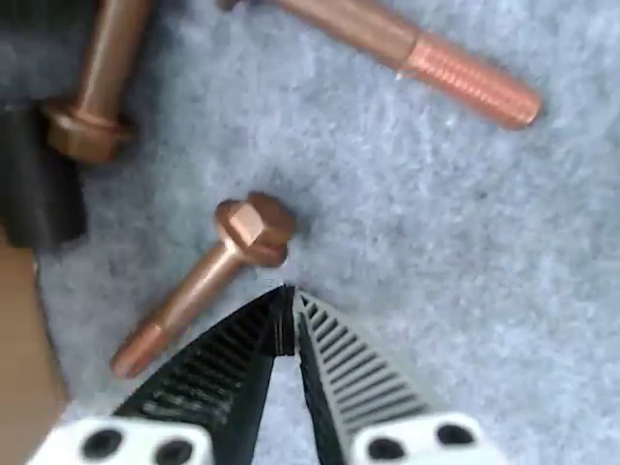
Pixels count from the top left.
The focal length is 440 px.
Query: Does the spot at (x=59, y=377) lie beyond 70 mm of the camera?
A. No B. Yes
Result: B
Query: Can you see whether the spot at (x=289, y=434) or the spot at (x=359, y=243) is farther from the camera?
A. the spot at (x=289, y=434) B. the spot at (x=359, y=243)
Result: A
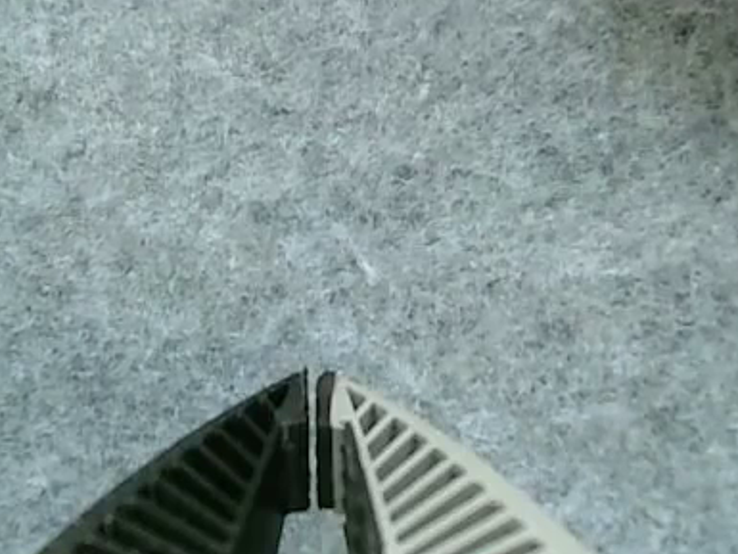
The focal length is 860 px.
Query: Does the spot at (x=94, y=365) lie beyond 200 mm of the camera?
A. Yes B. No
Result: B
Query: Can you see whether the spot at (x=227, y=535) or the spot at (x=148, y=286) is farther from the camera?
A. the spot at (x=227, y=535) B. the spot at (x=148, y=286)
Result: B
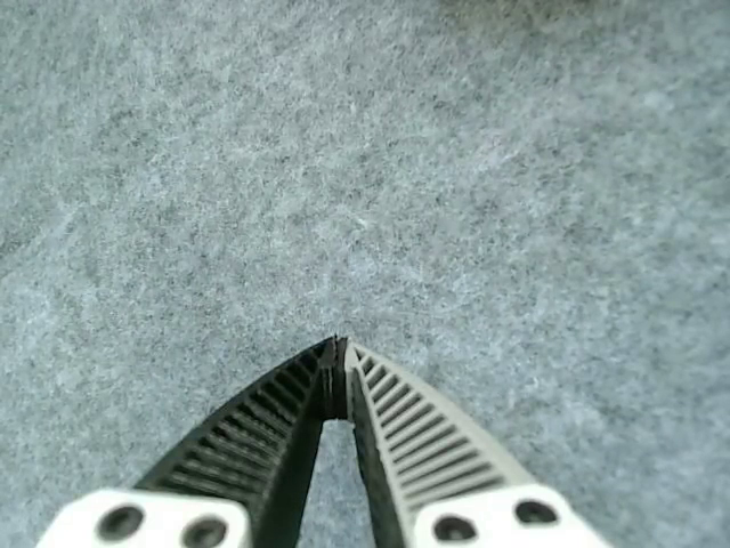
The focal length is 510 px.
Query: Does the spot at (x=337, y=24) lie beyond 200 mm of the camera?
A. Yes B. No
Result: B
Query: Can you see whether the spot at (x=79, y=419) or the spot at (x=695, y=150) is farther from the camera?
A. the spot at (x=695, y=150) B. the spot at (x=79, y=419)
Result: B
